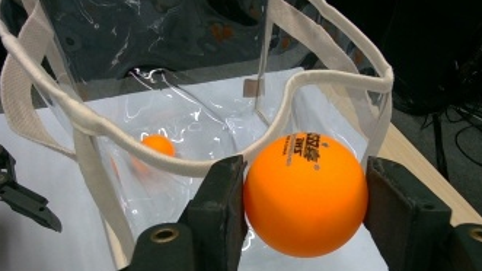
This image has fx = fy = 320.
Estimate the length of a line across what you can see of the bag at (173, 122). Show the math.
Real size: about 24.1 cm
Edge pixels: (9, 122), (389, 122)
Size in pixels = 389 - 9 = 380 px
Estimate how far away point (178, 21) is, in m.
0.352
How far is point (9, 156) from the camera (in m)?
0.224
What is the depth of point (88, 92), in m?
0.363
